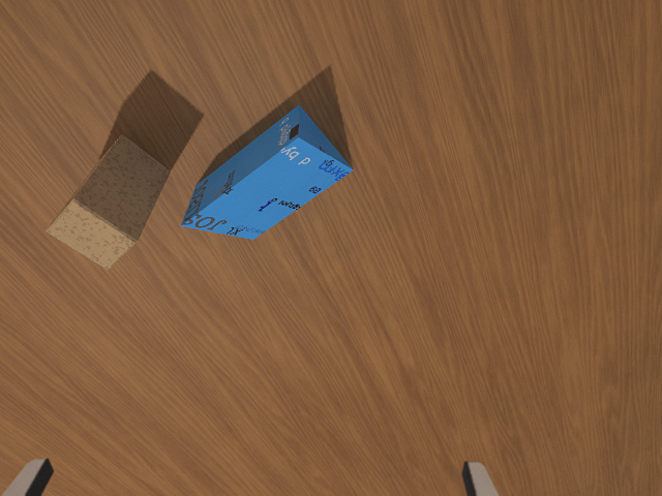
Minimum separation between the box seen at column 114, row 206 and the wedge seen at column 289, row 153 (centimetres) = 1.4
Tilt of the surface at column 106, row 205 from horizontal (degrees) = 90
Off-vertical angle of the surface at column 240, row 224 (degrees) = 49
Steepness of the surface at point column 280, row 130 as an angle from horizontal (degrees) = 90
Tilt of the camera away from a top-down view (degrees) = 36
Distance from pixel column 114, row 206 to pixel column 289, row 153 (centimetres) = 7.3
